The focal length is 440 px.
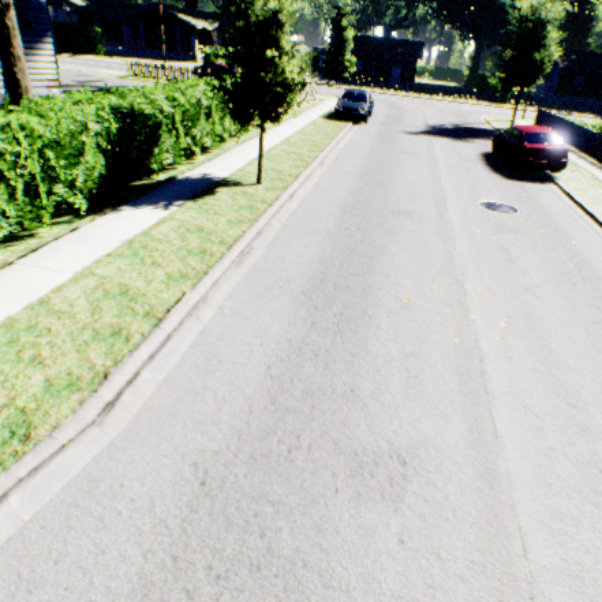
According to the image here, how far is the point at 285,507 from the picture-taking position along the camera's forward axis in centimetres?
430

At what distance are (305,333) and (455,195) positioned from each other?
880 centimetres

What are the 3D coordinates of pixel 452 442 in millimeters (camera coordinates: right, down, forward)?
(1709, 1556, 4928)

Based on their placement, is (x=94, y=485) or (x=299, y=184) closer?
(x=94, y=485)

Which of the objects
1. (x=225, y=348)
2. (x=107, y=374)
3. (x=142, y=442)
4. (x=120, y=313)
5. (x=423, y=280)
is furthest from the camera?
(x=423, y=280)

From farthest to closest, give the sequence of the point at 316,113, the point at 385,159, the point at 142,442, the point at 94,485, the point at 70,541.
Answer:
the point at 316,113 > the point at 385,159 > the point at 142,442 > the point at 94,485 > the point at 70,541

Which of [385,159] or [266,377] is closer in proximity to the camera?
[266,377]

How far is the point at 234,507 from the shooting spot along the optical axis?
14.1 ft

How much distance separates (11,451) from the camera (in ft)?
15.3

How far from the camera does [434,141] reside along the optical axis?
68.4 ft

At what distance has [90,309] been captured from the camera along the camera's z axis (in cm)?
672

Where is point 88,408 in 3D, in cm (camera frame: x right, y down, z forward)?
(-222, 110, 513)

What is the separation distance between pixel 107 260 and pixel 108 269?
0.37 m

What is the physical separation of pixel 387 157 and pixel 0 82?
14.9 m

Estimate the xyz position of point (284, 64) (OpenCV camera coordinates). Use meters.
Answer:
(-0.40, -5.98, 10.49)

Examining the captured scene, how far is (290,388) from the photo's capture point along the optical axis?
221 inches

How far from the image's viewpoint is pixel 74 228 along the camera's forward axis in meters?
9.08

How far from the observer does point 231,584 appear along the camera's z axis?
3759mm

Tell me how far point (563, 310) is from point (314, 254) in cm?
476

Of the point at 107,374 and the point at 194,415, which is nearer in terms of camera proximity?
the point at 194,415

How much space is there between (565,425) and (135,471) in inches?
188

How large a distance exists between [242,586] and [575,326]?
20.4 ft

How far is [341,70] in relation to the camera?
146ft
